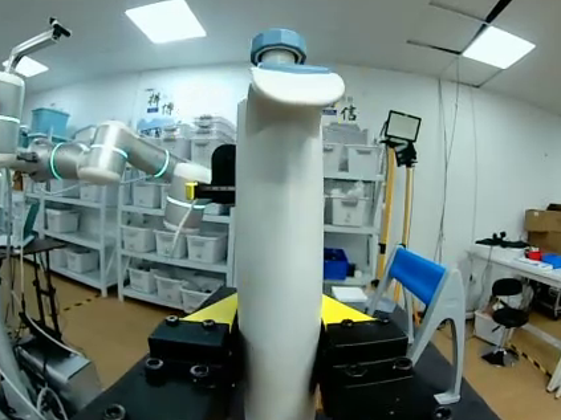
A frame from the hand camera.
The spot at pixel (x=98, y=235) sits 2.90 m from the camera.
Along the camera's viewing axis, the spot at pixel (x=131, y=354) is 1.53 m out.
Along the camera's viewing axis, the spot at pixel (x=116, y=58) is 2.51 m out.
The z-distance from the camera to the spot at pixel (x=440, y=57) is 2.14 m.
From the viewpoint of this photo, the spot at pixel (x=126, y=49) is 2.34 m away.
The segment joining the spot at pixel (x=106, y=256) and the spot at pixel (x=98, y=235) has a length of 0.44 m.
